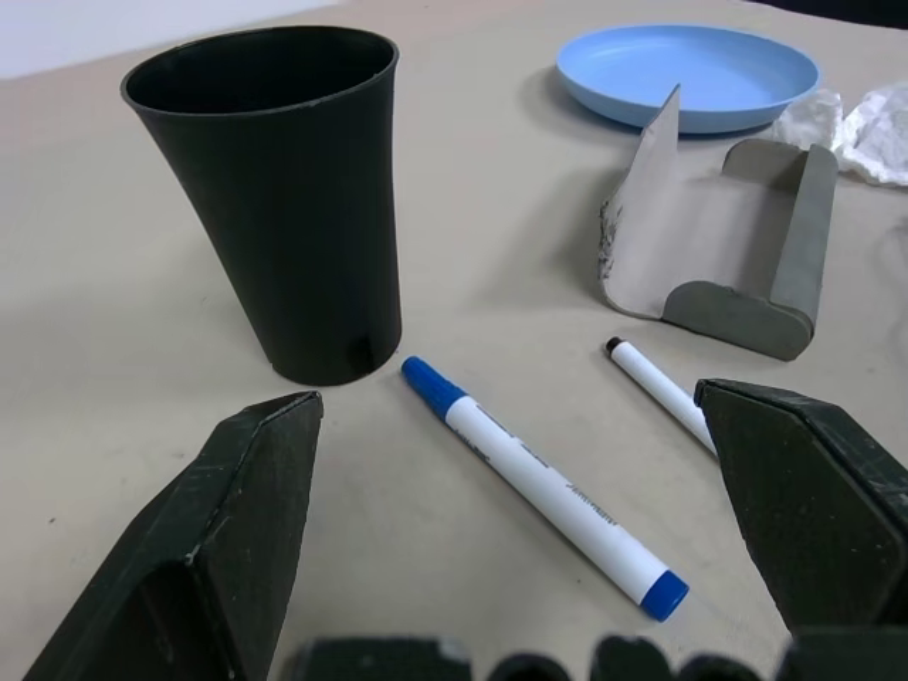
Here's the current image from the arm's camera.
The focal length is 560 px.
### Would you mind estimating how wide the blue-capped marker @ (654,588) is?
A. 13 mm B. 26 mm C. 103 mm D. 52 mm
A

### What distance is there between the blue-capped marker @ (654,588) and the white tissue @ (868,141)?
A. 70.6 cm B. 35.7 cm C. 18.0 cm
B

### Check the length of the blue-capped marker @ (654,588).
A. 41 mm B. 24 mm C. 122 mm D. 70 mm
C

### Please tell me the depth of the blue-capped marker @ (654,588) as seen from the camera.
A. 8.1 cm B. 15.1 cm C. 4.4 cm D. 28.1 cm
B

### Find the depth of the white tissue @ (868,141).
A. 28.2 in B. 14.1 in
B

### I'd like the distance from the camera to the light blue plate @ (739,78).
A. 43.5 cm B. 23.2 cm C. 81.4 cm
A

